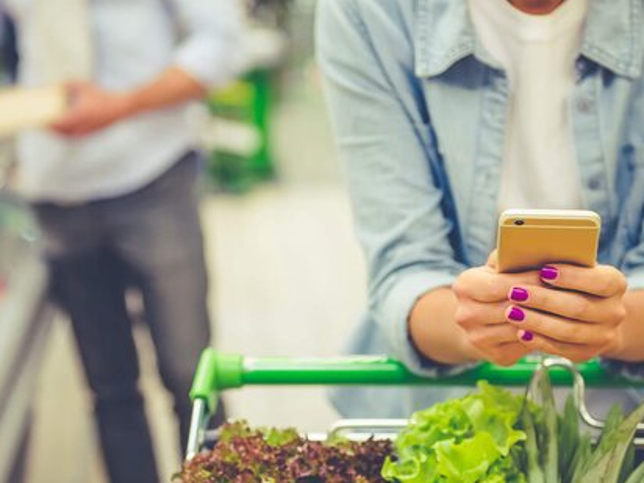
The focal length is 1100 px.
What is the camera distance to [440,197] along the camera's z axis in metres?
1.49

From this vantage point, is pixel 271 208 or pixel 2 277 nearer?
pixel 2 277

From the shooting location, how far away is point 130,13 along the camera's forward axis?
109 inches

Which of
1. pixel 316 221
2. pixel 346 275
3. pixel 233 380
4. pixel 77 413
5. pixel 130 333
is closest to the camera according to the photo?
pixel 233 380

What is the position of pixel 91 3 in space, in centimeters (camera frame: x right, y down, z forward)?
(-57, -59, 273)

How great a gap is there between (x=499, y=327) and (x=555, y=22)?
48 cm

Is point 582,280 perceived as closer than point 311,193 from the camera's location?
Yes

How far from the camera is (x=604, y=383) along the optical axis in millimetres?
1410

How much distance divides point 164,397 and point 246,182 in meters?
3.96

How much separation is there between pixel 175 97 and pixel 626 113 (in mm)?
1544

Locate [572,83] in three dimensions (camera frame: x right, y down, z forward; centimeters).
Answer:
(33, -21, 146)

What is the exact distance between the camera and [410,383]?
1399 millimetres

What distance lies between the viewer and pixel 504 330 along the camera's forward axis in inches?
47.1

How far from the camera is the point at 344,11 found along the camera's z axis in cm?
148

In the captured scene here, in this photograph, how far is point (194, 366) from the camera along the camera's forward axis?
2.87 metres

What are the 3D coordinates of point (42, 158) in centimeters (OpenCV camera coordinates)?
(-70, -21, 280)

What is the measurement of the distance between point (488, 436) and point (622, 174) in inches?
18.6

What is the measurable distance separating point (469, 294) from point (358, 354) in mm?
561

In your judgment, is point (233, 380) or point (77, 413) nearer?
point (233, 380)

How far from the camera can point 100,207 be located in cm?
281

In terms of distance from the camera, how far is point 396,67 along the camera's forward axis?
1.48m

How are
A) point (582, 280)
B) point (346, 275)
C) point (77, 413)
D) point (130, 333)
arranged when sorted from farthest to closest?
point (346, 275), point (77, 413), point (130, 333), point (582, 280)

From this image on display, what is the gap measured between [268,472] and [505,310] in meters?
0.31
